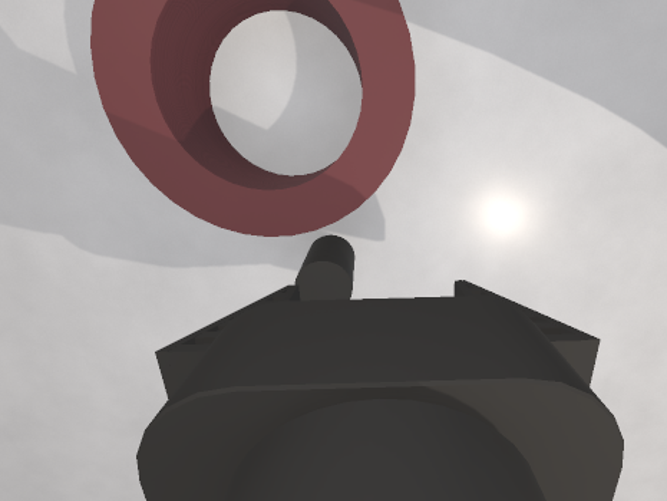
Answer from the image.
**Ignoring left-right and up-down, how far ahead of the fingers along the gripper's axis is the roll of tape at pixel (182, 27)?**
1.8 cm

**How far are the gripper fingertips from the cylinder?
a) 0.6 cm
b) 1.2 cm
c) 2.6 cm**
c

**Robot, how far up or down in your own frame do you need to shift to line up with the roll of tape?
a) 10.5 cm up
b) 10.5 cm down**
a

